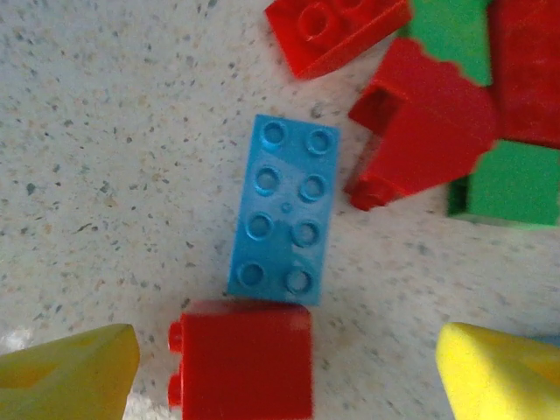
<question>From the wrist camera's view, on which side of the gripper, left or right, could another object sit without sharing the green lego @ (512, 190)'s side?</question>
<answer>Left.</answer>
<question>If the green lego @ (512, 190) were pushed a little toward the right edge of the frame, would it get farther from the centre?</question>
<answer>Yes.</answer>
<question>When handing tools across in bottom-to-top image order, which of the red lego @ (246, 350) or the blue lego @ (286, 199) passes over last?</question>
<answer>The blue lego.</answer>
